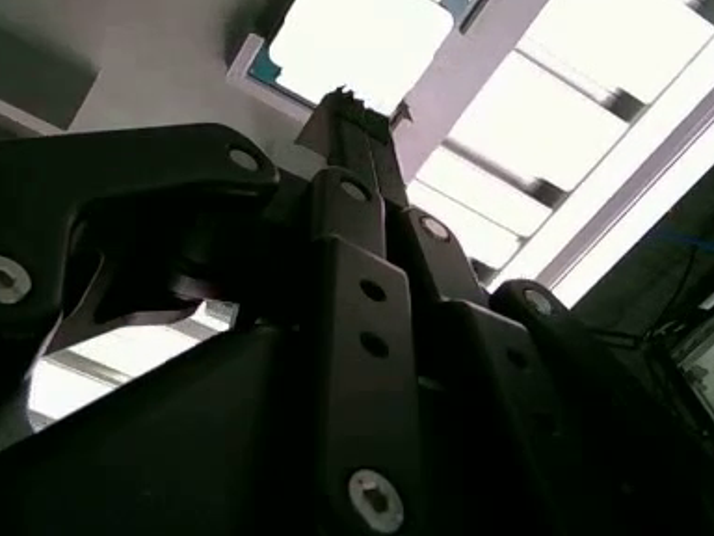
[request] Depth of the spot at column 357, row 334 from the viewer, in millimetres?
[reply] It's roughly 88 millimetres from the lens.
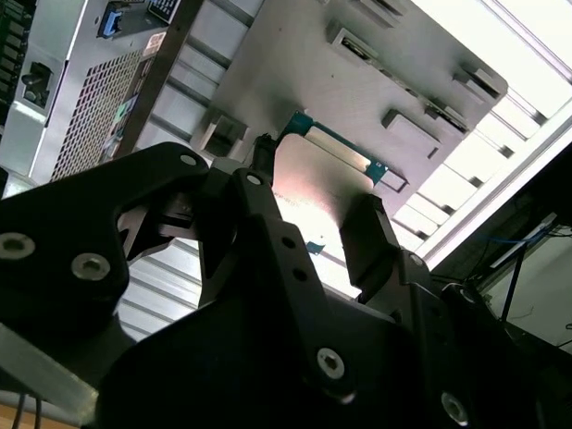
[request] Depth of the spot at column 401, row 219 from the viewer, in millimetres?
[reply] It's roughly 399 millimetres from the lens.
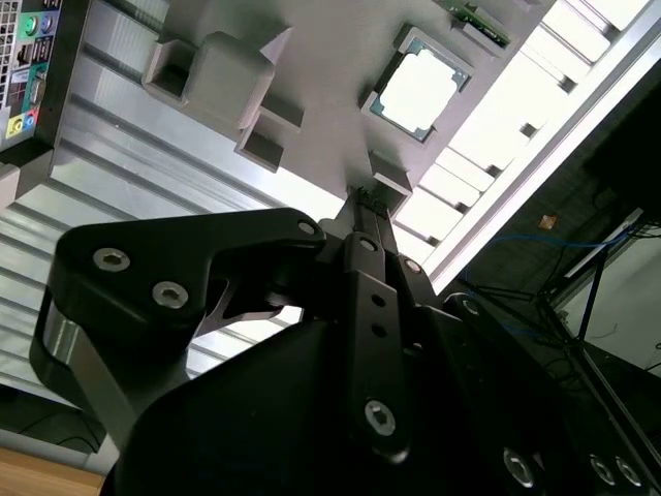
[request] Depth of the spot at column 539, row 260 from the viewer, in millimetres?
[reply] It's roughly 1246 millimetres from the lens.
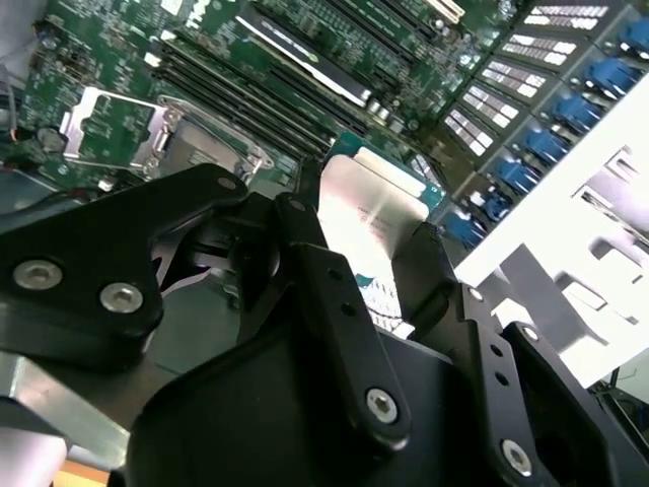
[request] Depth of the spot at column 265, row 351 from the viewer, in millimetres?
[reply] It's roughly 74 millimetres from the lens.
